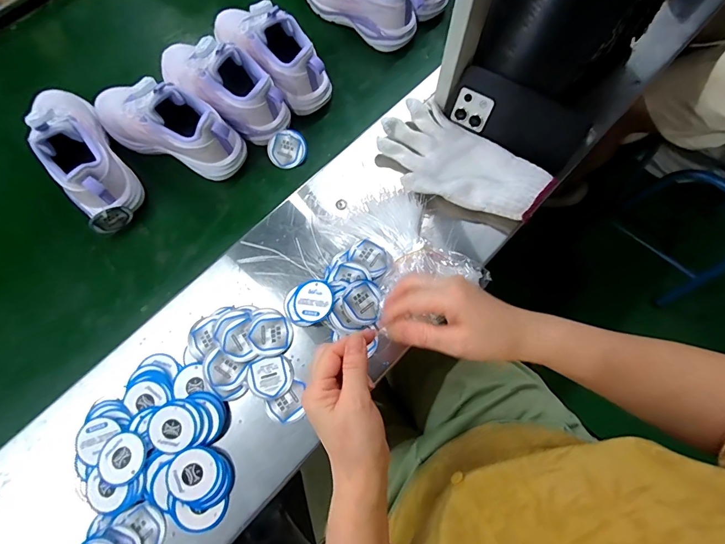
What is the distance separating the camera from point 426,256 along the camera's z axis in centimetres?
43.9

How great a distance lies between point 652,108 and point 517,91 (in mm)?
527

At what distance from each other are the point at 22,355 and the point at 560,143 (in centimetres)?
69.5

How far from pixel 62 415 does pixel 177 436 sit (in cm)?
13.4

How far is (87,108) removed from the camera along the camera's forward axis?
20.58 inches

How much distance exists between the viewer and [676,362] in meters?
0.32

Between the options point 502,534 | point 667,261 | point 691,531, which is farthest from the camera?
point 667,261

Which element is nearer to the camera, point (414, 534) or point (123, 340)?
point (414, 534)

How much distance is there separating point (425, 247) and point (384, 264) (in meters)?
0.05

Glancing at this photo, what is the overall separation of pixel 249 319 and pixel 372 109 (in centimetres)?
34.8

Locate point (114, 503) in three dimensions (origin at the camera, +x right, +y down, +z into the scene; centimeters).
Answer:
(-23.7, 22.1, 37.6)

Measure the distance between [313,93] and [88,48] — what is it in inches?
17.58

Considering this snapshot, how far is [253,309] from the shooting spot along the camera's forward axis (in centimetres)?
44.1

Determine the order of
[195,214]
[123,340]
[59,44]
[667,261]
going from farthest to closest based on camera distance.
[667,261] > [59,44] > [195,214] > [123,340]

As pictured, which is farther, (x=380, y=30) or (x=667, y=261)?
(x=667, y=261)

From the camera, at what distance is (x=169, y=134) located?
18.20 inches

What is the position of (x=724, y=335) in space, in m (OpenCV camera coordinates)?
(1.232, 0.216, 1.331)

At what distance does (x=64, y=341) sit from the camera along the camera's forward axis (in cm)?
46.1

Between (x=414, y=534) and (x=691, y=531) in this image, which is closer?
(x=691, y=531)

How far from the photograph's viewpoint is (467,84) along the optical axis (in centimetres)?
47.9

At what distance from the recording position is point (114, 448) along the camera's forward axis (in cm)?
39.1

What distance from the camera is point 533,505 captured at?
0.29m

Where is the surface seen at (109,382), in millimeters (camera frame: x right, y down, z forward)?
(-275, 120, 425)
